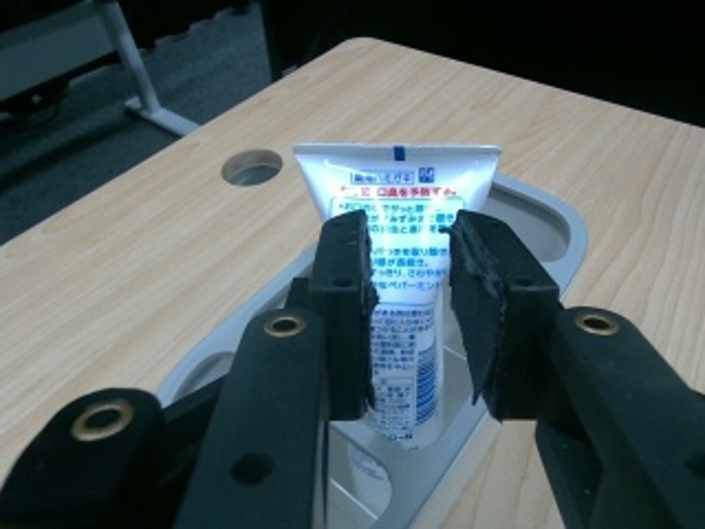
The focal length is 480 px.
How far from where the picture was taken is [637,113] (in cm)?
41.0

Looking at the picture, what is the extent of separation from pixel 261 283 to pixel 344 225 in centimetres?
21.6

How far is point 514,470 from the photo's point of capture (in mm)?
216

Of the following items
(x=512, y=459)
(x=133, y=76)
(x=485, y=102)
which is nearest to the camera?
(x=512, y=459)

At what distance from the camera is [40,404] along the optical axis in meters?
0.265

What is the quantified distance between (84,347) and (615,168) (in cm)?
39.0

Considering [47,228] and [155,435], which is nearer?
[155,435]

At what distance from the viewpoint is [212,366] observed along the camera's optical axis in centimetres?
14.6

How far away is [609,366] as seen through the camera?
6.5cm

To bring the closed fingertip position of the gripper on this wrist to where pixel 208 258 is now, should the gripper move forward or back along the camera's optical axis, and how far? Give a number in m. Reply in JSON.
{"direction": "forward", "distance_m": 0.218}

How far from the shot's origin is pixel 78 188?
1493 mm

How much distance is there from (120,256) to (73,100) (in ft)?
6.189

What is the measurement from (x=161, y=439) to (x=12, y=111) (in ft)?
6.958

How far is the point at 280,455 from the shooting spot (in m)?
0.053

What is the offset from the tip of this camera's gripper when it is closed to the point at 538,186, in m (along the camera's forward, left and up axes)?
(0.241, -0.124, 0.066)

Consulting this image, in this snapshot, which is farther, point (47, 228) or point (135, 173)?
point (135, 173)

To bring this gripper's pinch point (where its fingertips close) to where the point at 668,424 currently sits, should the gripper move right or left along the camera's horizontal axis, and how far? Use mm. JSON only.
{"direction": "right", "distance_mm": 21}

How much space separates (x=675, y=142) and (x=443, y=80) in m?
0.216

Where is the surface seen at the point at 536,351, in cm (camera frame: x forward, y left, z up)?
(8.1, -3.2, -1.5)

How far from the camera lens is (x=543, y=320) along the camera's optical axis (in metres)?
0.080

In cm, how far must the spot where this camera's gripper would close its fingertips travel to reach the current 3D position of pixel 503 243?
2.5

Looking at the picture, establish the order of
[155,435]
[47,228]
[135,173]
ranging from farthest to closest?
[135,173] → [47,228] → [155,435]

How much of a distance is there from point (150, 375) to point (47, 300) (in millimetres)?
103

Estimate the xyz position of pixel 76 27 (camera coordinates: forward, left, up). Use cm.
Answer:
(143.8, 81.4, 69.9)

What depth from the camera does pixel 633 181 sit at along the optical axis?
1.140ft

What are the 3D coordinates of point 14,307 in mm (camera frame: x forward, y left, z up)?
(314, 216, -28)
